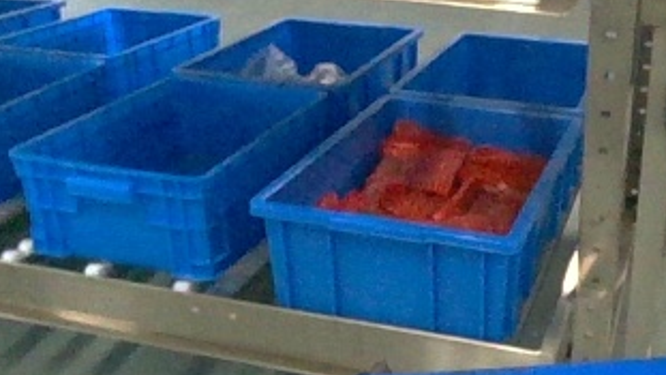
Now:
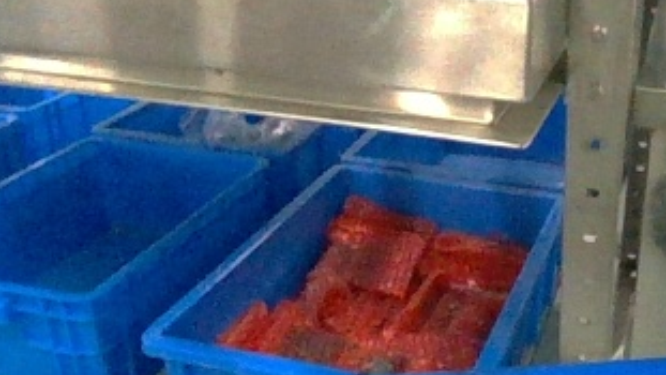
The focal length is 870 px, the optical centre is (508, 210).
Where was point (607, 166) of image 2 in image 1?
[620, 54]
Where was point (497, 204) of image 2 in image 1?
[522, 125]
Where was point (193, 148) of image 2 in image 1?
[261, 85]
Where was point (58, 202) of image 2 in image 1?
[149, 127]
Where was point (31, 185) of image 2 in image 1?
[129, 110]
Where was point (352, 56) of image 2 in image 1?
out of view
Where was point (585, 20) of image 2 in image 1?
out of view
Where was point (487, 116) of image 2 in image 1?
out of view
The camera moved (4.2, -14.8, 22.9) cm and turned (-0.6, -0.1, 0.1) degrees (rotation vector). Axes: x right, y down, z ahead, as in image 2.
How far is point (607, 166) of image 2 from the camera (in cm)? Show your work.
Same point in image 1: (620, 54)
Lens distortion: small
With the camera's turn undone = (620, 54) rotated by (0.6, 0.1, -0.1) degrees = (621, 44)
Disparity in y = 44 - 166 = -122 px
Pixels from centre = 44 - 210 = -166 px
Depth = (focal length * move down - pixels from centre * move ahead) / disparity = (870 * (-14.8) - (-166) * 22.9) / (-122) = (-12876 - (-3801.4)) / (-122) = -9074.6 / (-122) = 74.4 cm
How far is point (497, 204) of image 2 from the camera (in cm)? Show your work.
Same point in image 1: (522, 125)
Lens distortion: small
With the camera's turn undone = (522, 125) rotated by (0.6, 0.1, -0.1) degrees = (523, 116)
Disparity in y = 116 - 204 = -88 px
Pixels from centre = 116 - 210 = -94 px
Depth = (focal length * move down - pixels from centre * move ahead) / disparity = (870 * (-14.8) - (-94) * 22.9) / (-88) = (-12876 - (-2152.6)) / (-88) = -10723.4 / (-88) = 121.9 cm
